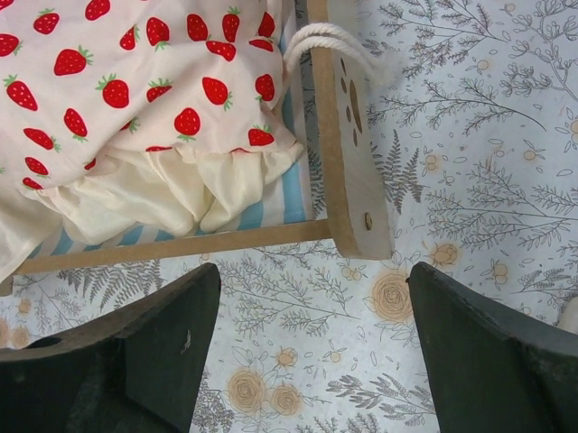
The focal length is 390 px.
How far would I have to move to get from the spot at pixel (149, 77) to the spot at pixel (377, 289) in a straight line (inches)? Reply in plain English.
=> The straight-line distance between the spot at pixel (149, 77) and the spot at pixel (377, 289) is 9.5 in.
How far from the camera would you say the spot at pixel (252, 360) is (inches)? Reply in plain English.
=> The camera is separated from the spot at pixel (252, 360) by 14.9 in.
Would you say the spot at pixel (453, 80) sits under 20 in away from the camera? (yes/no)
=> yes
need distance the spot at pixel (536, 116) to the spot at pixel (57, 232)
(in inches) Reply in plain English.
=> A straight line from the spot at pixel (536, 116) to the spot at pixel (57, 232) would be 16.4 in long.
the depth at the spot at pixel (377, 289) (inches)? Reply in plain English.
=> From where the picture was taken, the spot at pixel (377, 289) is about 13.4 in away.
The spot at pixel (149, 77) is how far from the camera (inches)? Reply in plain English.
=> The z-distance from the camera to the spot at pixel (149, 77) is 8.7 in.
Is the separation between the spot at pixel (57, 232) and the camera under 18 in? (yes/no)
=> yes
